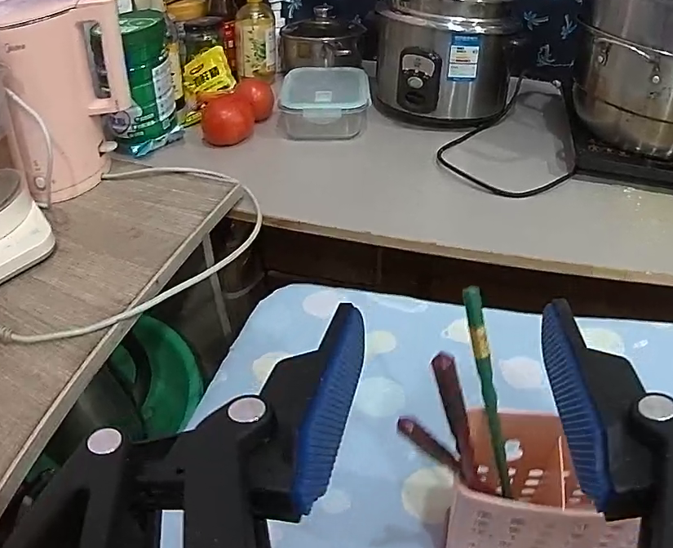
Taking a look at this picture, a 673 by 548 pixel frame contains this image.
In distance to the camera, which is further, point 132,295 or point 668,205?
point 668,205

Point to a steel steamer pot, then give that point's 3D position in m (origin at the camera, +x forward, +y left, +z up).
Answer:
[666, 44], at (0.522, -0.445, 0.305)

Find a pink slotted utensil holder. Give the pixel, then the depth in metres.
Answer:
(536, 534), 0.247 metres

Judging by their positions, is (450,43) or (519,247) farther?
(450,43)

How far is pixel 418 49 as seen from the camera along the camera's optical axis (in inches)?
28.59

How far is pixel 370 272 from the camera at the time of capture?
2.400 feet

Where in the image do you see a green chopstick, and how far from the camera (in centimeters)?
(484, 387), 26.6 centimeters

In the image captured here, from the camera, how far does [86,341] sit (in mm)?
427

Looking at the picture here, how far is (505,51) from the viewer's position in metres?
0.75

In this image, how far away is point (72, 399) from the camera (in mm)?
392

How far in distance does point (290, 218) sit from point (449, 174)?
24.5 cm

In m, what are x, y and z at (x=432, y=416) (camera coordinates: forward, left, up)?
(0.442, -0.082, -0.132)

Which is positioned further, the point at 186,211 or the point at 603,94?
the point at 603,94

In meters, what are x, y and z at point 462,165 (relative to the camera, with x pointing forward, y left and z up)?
(0.719, -0.187, 0.161)

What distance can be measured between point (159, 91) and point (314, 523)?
0.64 metres

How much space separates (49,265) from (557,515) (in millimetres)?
540

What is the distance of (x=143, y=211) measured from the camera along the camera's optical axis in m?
0.59

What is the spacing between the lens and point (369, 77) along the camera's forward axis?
0.98 meters

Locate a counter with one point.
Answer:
[613, 224]

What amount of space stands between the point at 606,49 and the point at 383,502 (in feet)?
2.13

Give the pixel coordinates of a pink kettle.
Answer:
(59, 97)

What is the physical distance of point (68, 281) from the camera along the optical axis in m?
0.49

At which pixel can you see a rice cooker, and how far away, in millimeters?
(446,48), 711 millimeters
